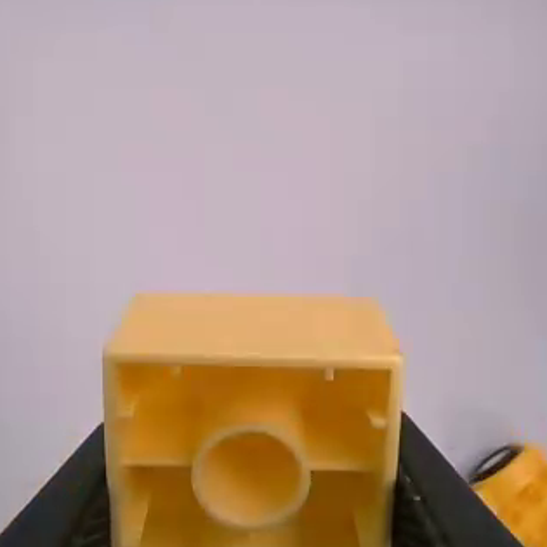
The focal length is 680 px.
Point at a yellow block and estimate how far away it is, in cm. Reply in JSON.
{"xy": [250, 382], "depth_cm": 8.2}
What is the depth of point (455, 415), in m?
0.359
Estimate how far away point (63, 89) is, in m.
0.404
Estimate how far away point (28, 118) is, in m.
0.388
